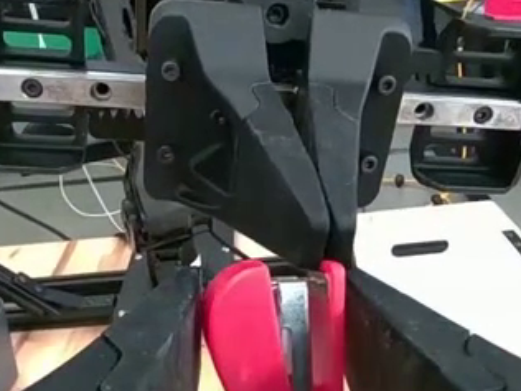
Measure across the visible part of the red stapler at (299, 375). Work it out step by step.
Actual size ~ 2.3 cm
Edge pixels: (218, 375), (343, 375)
Size in the image = 343 - 218 = 125 px
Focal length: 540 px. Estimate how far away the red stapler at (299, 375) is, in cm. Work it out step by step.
Depth = focal length * actual size / size in the image = 540 * 2.3 / 125 = 9.9 cm
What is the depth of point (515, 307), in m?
0.426
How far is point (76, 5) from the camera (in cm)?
15.2
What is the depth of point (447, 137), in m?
0.187
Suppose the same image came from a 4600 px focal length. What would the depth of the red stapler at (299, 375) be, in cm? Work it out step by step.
Depth = focal length * actual size / size in the image = 4600 * 2.3 / 125 = 84.6 cm
